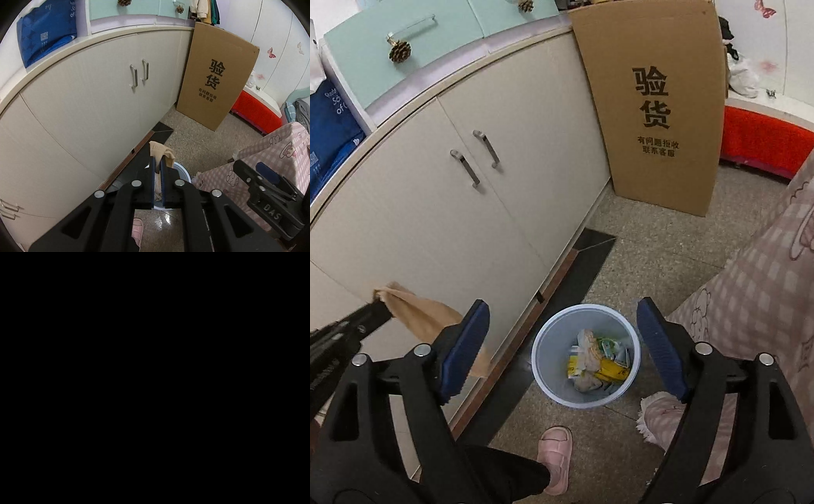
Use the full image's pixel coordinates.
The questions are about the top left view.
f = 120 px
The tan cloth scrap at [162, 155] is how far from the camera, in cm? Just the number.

12.0

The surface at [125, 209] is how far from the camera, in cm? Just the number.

4.9

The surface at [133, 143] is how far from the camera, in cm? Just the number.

75.3

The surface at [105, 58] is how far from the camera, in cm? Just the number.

27.2

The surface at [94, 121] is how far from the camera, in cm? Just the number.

37.1

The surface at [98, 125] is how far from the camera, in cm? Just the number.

39.7

